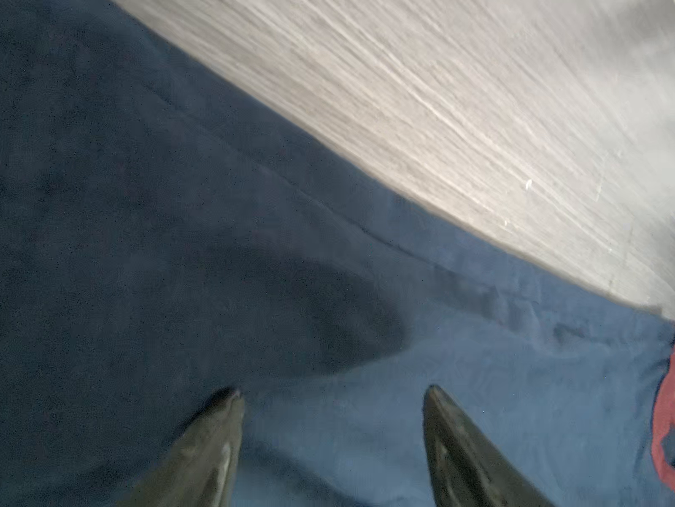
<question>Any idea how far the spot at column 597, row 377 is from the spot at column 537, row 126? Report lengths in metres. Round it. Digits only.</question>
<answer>0.18</answer>
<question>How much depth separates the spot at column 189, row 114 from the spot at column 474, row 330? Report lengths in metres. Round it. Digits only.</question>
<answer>0.07</answer>
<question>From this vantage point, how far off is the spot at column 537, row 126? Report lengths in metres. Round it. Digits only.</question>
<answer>0.17</answer>
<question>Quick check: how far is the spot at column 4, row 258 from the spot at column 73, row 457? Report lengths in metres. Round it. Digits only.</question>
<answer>0.05</answer>
